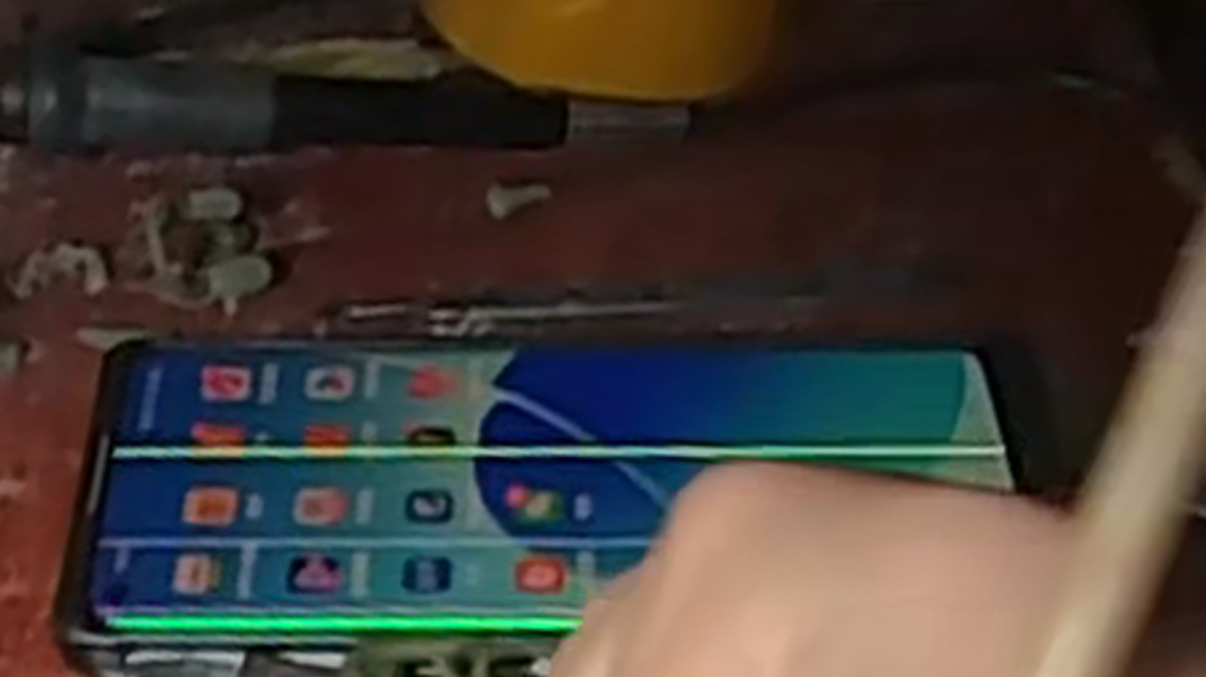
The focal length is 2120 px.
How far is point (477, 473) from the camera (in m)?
0.36
